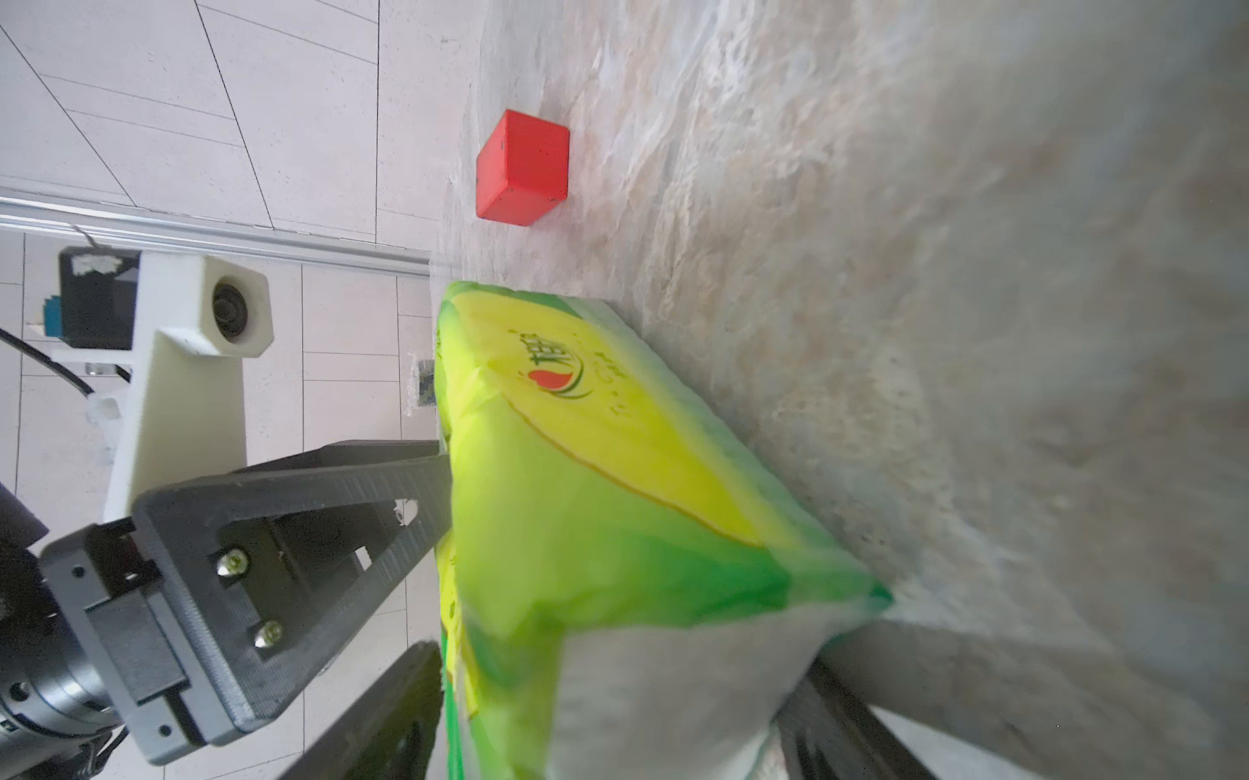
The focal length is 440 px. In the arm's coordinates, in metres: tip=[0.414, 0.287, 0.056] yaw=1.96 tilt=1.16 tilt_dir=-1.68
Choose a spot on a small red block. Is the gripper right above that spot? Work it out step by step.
Small red block: at (522, 160)
Spot straight below the gripper: (741, 625)
Offset right in the picture: about -0.109 m
Offset up in the picture: about 0.154 m
Picture right, in the arm's axes = (cos(yaw), sin(yaw)) = (cos(1.96), sin(1.96)) = (-0.379, 0.925)
Picture up, in the arm's axes = (-sin(yaw), cos(yaw)) = (-0.925, -0.379)
Move = offset right * picture right + offset up * picture up = -0.109 * (-0.379, 0.925) + 0.154 * (-0.925, -0.379) = (-0.101, -0.159) m
New position = tip + move = (0.414, 0.287) + (-0.101, -0.159) = (0.313, 0.128) m
Length of the move = sqrt((-0.101)^2 + (-0.159)^2) = 0.188 m
Lined up (within 0.02 m)? 0.188 >= 0.02, so no
